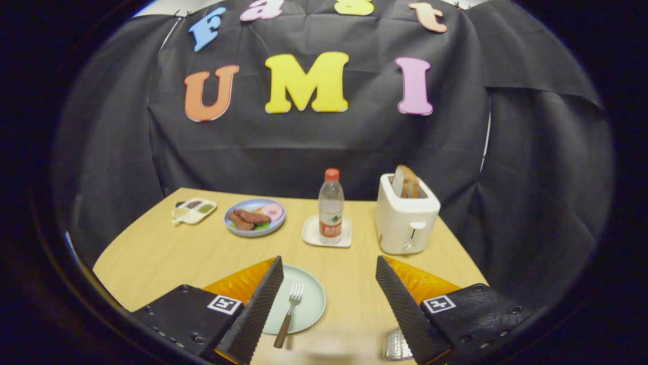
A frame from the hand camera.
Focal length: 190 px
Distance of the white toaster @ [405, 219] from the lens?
roughly 37.5 centimeters
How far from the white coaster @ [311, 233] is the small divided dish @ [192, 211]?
roughly 45.9 centimeters
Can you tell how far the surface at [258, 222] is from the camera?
roughly 53.8 centimeters
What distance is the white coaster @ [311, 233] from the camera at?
roughly 53.0 centimeters
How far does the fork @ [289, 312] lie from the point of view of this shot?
roughly 27.2 centimeters
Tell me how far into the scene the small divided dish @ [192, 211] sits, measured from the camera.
roughly 57.5 centimeters
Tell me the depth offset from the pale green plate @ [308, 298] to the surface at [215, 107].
roughly 39.0 centimeters
